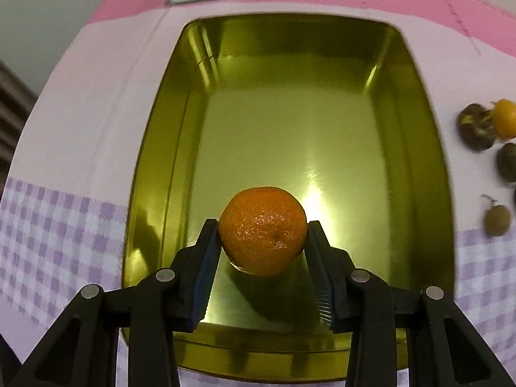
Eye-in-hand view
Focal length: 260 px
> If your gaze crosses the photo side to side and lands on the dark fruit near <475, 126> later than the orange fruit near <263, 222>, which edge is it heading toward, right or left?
right
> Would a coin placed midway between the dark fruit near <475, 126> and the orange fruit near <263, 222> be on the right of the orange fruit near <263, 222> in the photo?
yes
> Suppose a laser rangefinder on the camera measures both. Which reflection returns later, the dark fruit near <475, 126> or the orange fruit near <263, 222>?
the dark fruit
